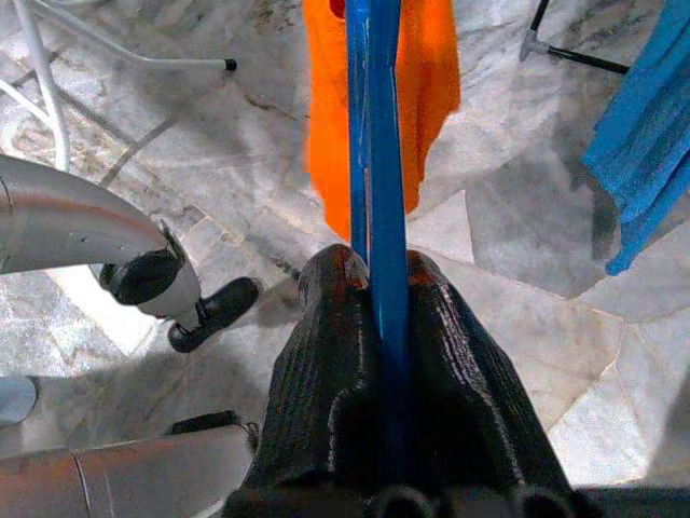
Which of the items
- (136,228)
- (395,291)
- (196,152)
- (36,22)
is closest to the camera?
(395,291)

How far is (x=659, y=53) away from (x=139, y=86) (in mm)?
1008

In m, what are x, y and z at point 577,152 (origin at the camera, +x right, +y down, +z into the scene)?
(0.467, -0.211, 0.869)

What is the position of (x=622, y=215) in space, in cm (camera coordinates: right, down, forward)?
(41.2, -6.3, 64.2)

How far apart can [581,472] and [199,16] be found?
1.258m

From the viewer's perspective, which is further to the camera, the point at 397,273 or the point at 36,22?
the point at 36,22

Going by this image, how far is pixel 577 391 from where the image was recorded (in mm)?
718

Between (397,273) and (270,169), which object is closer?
(397,273)

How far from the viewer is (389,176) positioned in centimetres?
7.8

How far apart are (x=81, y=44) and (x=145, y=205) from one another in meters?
0.525

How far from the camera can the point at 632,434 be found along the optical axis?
2.265ft

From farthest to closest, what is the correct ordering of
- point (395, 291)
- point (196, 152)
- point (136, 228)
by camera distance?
point (196, 152) → point (136, 228) → point (395, 291)

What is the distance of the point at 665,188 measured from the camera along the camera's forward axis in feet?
1.883

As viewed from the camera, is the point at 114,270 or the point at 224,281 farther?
the point at 224,281

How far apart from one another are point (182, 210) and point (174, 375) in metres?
0.327

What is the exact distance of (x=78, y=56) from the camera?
3.534ft

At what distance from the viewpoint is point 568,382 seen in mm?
723

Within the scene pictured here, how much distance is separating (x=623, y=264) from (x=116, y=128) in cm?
106.4

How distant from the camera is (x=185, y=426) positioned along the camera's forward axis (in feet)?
1.262

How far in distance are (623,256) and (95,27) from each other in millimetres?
1299

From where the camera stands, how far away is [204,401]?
747mm

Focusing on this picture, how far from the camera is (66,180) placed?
37.5 cm

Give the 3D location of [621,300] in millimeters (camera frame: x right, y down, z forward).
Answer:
(487, 74, 764)
